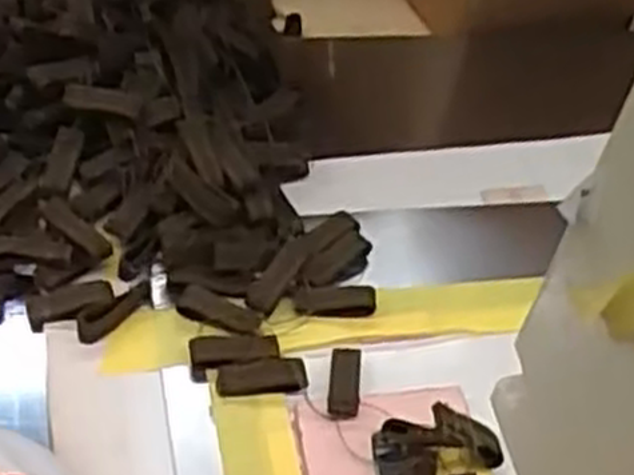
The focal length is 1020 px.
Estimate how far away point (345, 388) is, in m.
0.337
